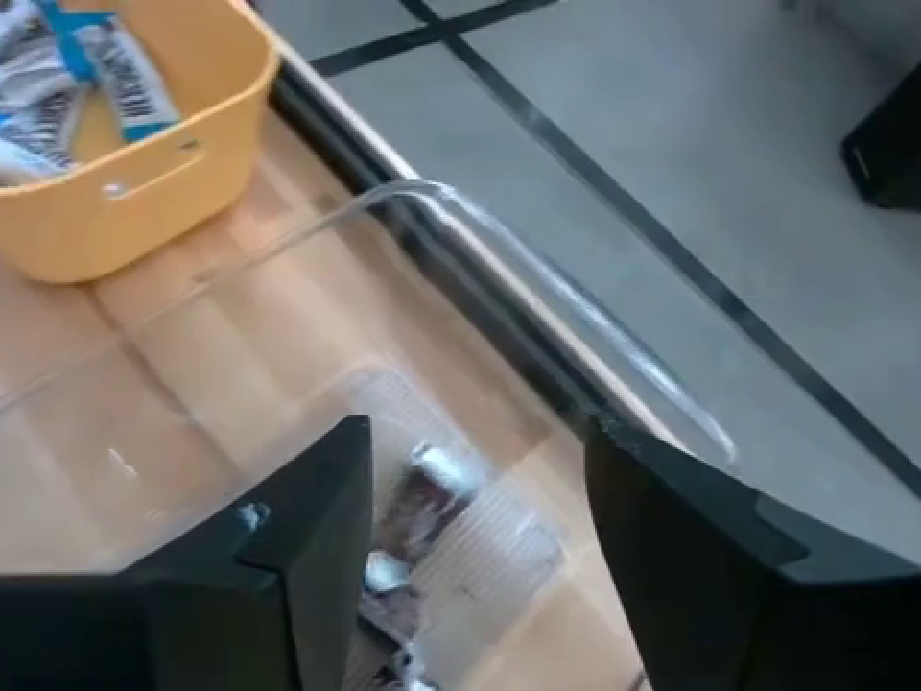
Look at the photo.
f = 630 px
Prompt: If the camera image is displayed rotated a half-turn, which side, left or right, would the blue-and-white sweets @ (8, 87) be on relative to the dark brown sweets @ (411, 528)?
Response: right

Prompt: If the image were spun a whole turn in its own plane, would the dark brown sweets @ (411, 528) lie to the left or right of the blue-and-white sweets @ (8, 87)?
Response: right

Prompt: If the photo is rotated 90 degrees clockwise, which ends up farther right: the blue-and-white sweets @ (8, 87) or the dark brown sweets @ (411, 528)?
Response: the blue-and-white sweets

